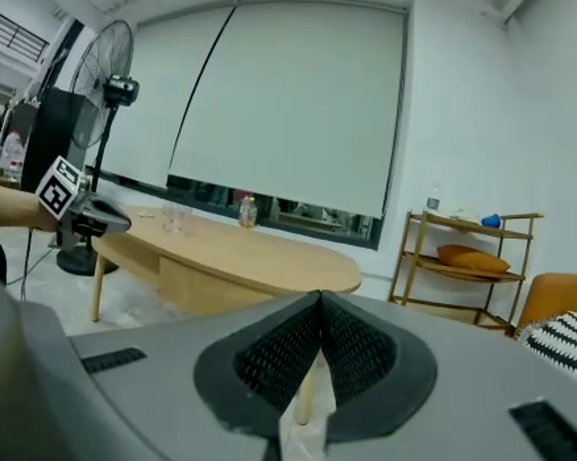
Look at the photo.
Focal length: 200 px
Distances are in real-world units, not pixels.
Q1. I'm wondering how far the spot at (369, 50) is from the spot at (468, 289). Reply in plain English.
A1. Between the spot at (468, 289) and the spot at (369, 50), the distance is 193.0 cm.

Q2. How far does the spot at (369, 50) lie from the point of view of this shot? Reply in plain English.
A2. The spot at (369, 50) lies at roughly 109.8 cm from the camera.

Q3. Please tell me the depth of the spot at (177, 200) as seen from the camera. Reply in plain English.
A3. Looking through the camera, the spot at (177, 200) is about 167.4 cm away.

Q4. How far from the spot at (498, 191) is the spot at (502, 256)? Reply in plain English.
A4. The direct distance between the spot at (502, 256) and the spot at (498, 191) works out to 42.6 cm.

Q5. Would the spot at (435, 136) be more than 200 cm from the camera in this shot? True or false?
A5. false

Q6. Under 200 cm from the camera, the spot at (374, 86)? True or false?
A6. true

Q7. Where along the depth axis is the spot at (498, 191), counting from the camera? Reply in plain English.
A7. The camera is separated from the spot at (498, 191) by 83.3 cm.

